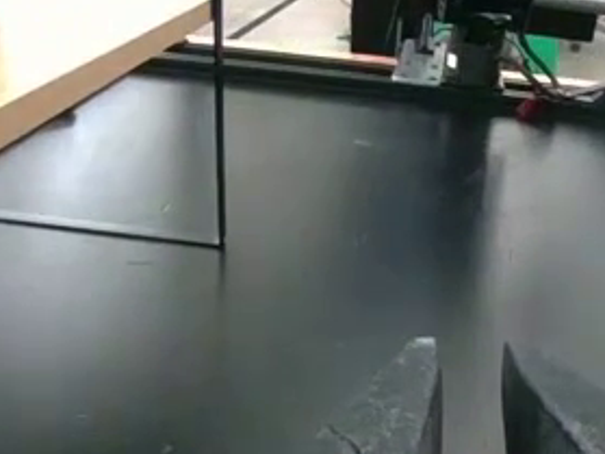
Does point <432, 203> appear closer to the camera than point <482, 257> in this picture? Answer yes or no.
no

Can you tell me whether point <538, 81> or point <276, 335> is closer to the camera?
point <276, 335>

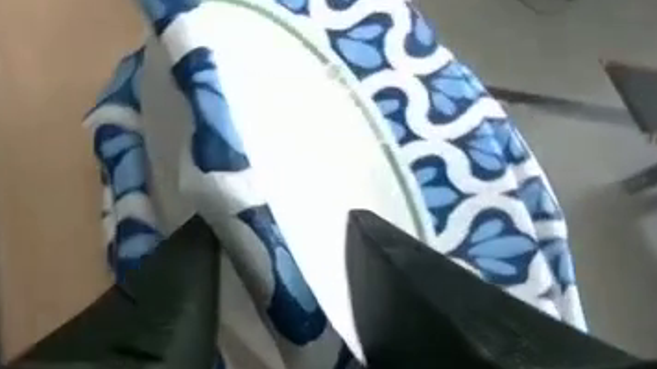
Does point <390, 349> appear closer to the camera than point <561, 30> in this picture? Answer yes or no.
yes

Can you tell me whether point <67, 351> or point <226, 334> is closer to the camera?
point <67, 351>

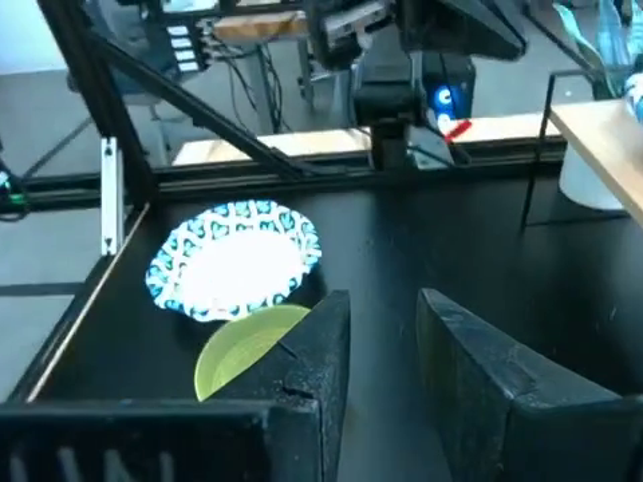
Does point <209, 331> appear closer to the camera than point <52, 285> in this picture? Answer yes or no.
yes

Can you tell me whether point <290, 202> or point <436, 277> is closer to the camera?
point <436, 277>

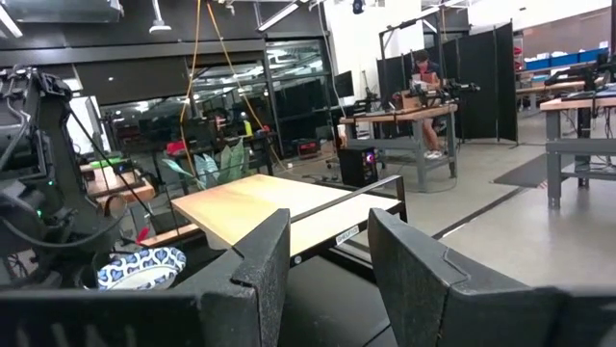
Does point <322, 324> appear closer to the camera than point <193, 260> in this picture? Answer yes or no.
yes

Can you tell me whether point <368, 154> or point <248, 61> is closer to the camera?
point <368, 154>

